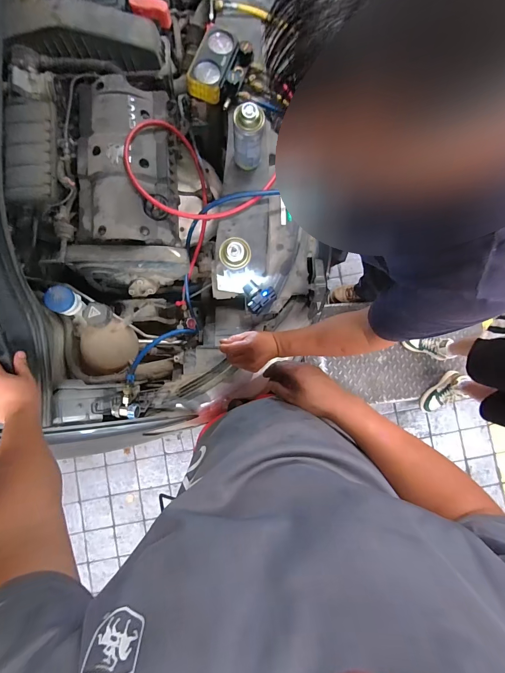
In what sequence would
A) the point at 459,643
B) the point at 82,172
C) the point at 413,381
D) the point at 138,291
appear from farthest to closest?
the point at 413,381, the point at 138,291, the point at 82,172, the point at 459,643

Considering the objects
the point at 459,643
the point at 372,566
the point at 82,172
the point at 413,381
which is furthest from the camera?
the point at 413,381

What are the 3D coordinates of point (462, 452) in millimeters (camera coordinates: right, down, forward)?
(1101, 607, 1601)

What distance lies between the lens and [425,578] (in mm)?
212

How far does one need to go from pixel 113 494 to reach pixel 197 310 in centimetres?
120.4

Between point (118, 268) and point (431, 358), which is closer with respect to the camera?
point (118, 268)

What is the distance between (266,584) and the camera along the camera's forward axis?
0.230m

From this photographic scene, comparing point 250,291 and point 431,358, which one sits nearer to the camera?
point 250,291

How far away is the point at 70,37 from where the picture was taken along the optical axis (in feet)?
2.254

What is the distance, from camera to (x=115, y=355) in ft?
2.329

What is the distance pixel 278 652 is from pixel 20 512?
0.320 m

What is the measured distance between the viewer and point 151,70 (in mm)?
768

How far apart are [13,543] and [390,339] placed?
0.598 meters

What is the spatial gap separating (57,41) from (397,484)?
1.111m

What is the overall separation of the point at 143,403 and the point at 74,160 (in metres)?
0.591

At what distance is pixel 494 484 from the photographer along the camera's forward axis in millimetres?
1553

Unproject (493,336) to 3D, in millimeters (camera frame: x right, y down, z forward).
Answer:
(822, 1, 1042)

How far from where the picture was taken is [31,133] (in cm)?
70.3

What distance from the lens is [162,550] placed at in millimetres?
275

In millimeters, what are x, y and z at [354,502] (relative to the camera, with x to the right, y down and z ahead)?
(93, 151, 278)

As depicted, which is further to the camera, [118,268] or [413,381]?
[413,381]

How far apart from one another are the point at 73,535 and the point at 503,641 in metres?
1.904

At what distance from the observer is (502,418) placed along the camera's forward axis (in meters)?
1.058
